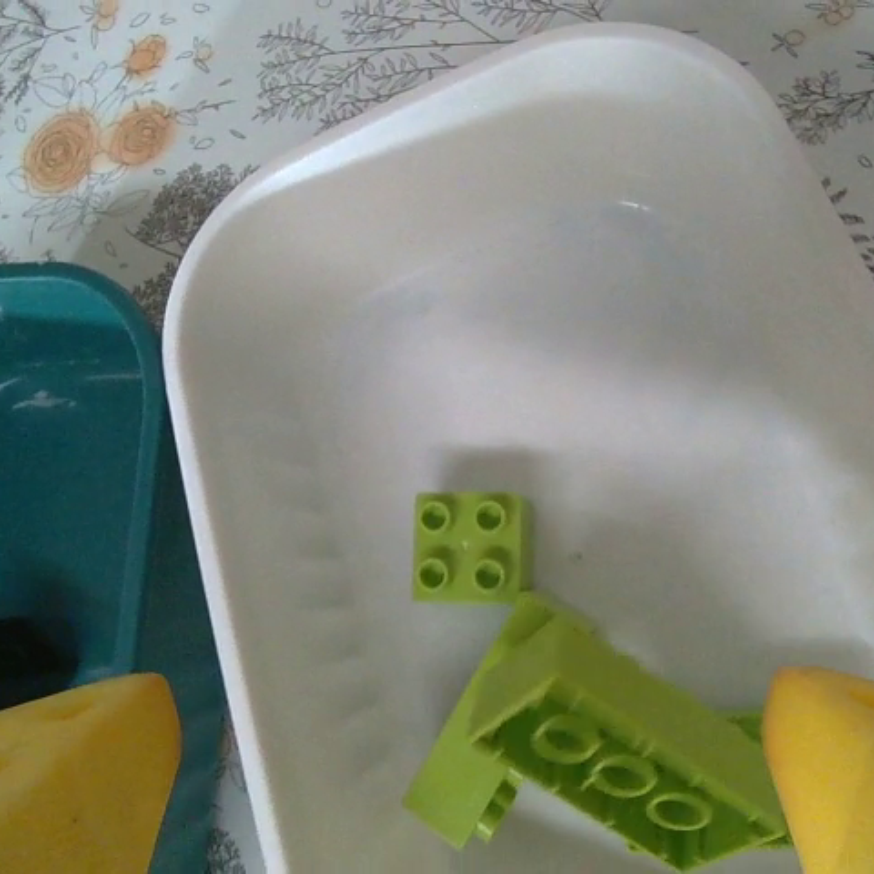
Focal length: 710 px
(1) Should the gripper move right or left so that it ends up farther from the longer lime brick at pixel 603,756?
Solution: left
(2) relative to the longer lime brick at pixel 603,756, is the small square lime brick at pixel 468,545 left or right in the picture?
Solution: left
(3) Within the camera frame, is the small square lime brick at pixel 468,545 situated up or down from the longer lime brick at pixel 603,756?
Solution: up
